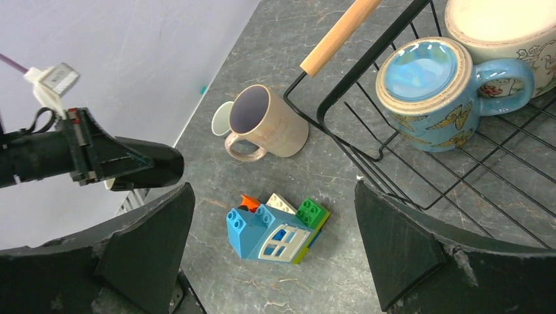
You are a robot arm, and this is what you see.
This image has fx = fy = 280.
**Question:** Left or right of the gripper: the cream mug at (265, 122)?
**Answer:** left

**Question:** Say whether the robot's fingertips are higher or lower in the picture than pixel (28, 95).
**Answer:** lower

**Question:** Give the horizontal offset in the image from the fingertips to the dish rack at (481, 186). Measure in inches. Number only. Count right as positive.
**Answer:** 9.2

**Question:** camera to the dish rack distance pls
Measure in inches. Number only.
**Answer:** 12.5

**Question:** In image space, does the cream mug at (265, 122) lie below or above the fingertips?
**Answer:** above

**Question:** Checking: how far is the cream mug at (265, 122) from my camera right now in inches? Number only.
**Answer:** 16.2

